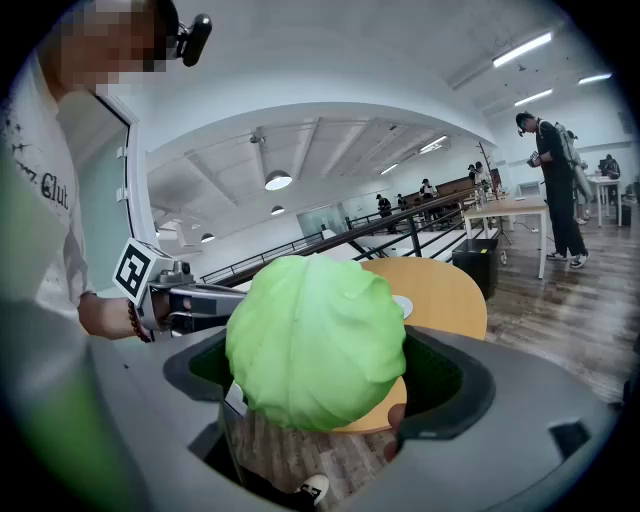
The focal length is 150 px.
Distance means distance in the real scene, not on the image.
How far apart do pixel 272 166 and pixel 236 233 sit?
3.24m

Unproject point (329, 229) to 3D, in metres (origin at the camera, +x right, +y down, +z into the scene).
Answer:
(0.533, -1.085, 7.342)

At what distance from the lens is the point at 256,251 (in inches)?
253.08

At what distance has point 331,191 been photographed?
23.414ft

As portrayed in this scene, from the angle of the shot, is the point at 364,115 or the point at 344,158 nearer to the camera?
the point at 364,115

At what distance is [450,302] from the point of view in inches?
14.46

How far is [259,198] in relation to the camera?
6195 millimetres

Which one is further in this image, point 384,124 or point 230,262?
point 230,262

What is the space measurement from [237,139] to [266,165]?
6.404ft

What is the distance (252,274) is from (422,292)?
98.2cm

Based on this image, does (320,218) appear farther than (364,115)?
Yes

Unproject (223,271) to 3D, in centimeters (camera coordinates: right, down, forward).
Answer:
(-423.9, 89.6, 601.8)

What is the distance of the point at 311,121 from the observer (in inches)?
106.92

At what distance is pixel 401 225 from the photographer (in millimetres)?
5345

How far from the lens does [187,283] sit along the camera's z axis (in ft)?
0.60

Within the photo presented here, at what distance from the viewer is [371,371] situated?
7.0 cm

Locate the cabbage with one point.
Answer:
(317, 340)

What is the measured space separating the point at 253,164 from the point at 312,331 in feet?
16.85
